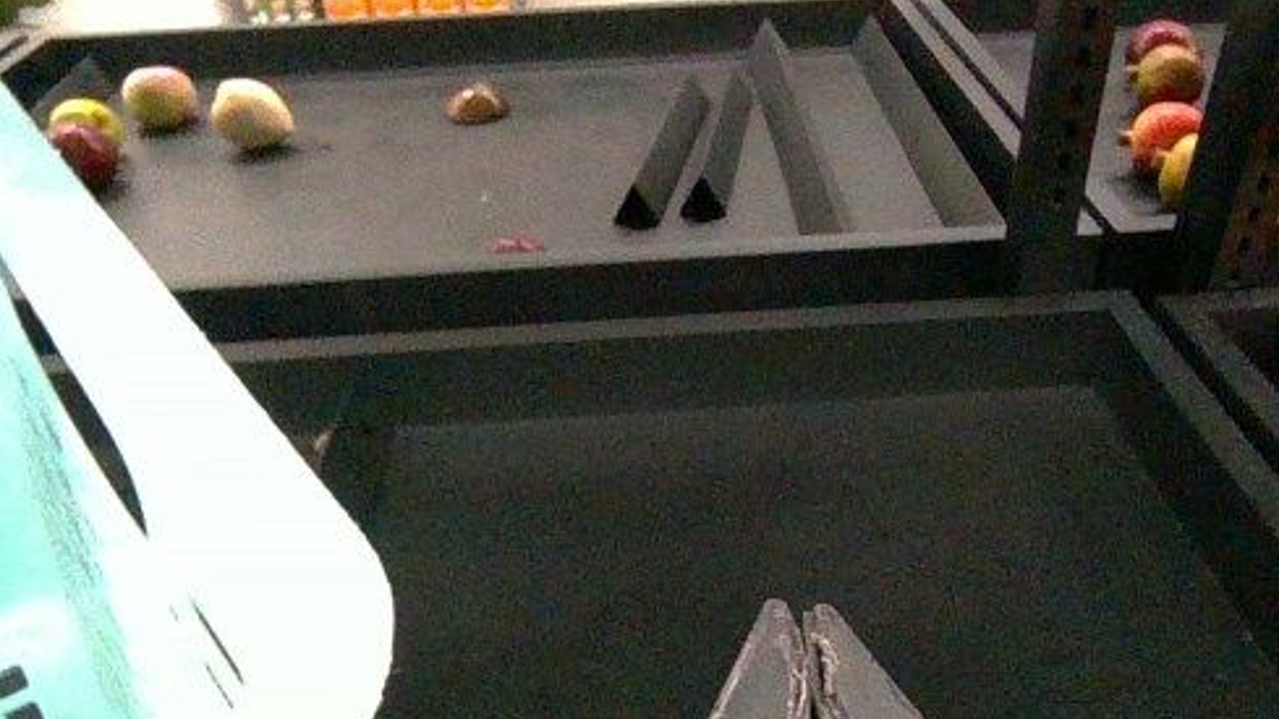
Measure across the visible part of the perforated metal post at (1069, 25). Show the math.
Physical size ≈ 5.1 cm
Endpoints: (1038, 20), (1112, 33)
Apparent size = √((1112 - 1038)² + (33 - 20)²) = 75 px
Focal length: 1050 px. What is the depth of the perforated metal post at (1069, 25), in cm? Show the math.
Distance = focal length × physical size / apparent size = 1050 × 5.1 / 75 = 71.4 cm
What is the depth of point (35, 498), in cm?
33.7
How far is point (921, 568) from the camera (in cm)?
66.7
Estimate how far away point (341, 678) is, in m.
0.134
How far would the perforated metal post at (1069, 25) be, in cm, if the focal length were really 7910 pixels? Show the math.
Distance = focal length × physical size / apparent size = 7910 × 5.1 / 75 = 537.9 cm
